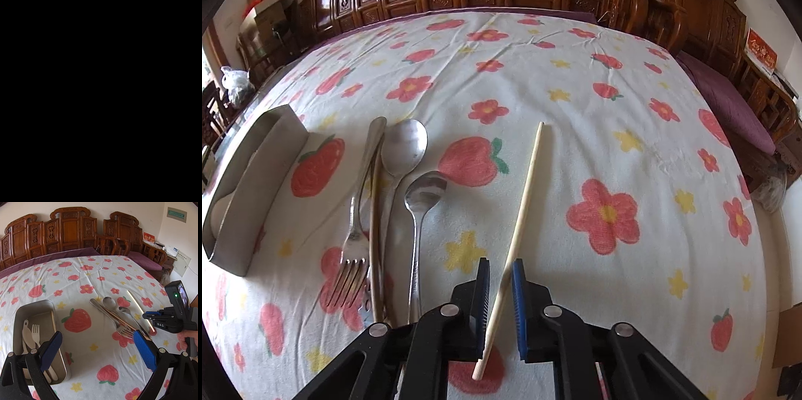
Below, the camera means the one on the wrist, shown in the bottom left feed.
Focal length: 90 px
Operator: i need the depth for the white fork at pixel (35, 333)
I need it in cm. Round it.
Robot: Approx. 20cm.
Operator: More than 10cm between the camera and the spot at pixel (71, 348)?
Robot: Yes.
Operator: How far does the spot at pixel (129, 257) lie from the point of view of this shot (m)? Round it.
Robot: Approx. 0.92m.
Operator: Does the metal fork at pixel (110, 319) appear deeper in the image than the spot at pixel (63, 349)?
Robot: Yes.
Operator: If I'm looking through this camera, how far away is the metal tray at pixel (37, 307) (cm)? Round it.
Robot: Approx. 23cm.
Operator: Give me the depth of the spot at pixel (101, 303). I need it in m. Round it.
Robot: Approx. 0.31m.
